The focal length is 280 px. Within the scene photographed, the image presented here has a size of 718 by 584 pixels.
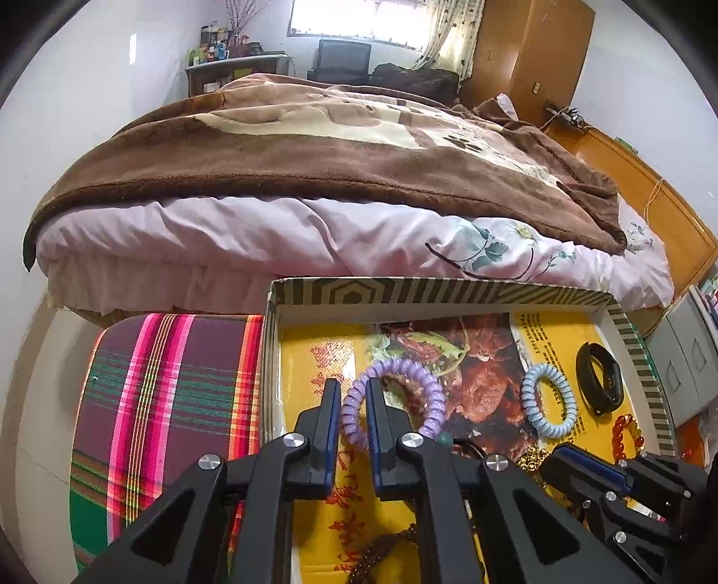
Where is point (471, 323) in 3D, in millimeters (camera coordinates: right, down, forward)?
(82, 6, 184)

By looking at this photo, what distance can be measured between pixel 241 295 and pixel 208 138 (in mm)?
338

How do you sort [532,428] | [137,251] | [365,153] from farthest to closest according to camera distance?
[365,153]
[137,251]
[532,428]

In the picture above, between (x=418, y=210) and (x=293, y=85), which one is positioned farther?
(x=293, y=85)

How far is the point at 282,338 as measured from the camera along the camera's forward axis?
157 mm

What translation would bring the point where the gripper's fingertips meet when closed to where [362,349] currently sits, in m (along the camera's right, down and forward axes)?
(0.004, -0.015, 0.029)

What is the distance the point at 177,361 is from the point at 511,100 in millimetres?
2085

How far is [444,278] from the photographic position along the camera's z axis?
0.520 ft

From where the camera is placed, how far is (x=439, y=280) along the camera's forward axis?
158mm

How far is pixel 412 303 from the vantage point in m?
0.168

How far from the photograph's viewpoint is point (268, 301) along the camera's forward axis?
0.127 meters

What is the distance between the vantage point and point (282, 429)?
0.410 ft

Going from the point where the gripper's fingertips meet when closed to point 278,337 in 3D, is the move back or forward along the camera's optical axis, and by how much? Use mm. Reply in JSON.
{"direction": "forward", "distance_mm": 21}

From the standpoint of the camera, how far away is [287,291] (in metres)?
0.145

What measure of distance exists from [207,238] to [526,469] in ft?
1.226

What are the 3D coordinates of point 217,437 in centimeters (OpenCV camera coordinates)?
(-7.1, 6.3, 11.9)

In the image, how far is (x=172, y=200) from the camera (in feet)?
0.928

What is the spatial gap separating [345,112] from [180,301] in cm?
63.5

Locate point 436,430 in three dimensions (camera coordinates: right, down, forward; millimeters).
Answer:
(37, 53, 115)

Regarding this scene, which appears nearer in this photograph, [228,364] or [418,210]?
[228,364]

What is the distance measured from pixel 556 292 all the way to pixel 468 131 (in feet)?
3.468

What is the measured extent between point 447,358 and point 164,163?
47.2cm

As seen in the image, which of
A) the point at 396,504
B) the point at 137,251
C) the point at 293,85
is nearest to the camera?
the point at 396,504

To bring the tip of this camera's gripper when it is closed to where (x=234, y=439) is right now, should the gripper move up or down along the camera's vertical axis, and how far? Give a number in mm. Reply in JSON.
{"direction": "down", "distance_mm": 28}

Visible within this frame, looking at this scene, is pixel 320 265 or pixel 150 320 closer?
pixel 150 320

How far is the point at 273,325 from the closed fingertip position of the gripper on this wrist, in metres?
0.052

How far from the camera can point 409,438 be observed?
0.078m
